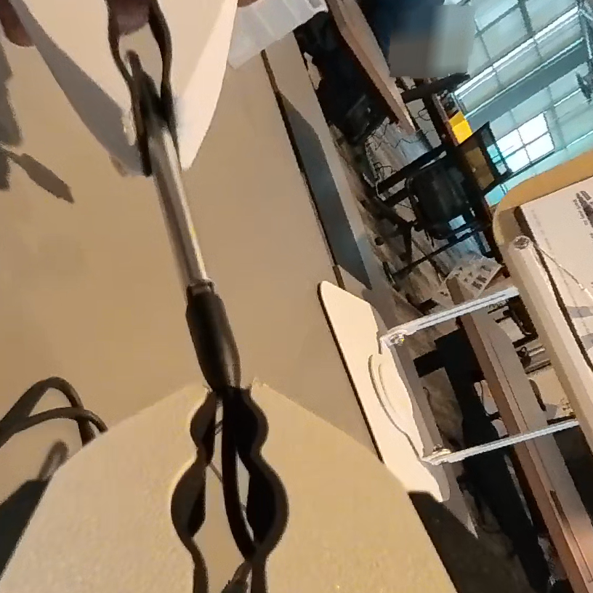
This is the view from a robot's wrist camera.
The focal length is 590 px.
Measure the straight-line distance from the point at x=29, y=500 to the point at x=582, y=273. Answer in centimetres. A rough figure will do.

about 59 centimetres

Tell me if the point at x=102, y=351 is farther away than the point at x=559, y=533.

no

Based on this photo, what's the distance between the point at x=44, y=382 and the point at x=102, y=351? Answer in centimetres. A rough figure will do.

about 5 centimetres

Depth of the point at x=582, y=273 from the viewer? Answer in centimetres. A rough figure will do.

about 59 centimetres

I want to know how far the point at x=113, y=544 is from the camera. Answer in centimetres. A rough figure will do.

about 7 centimetres

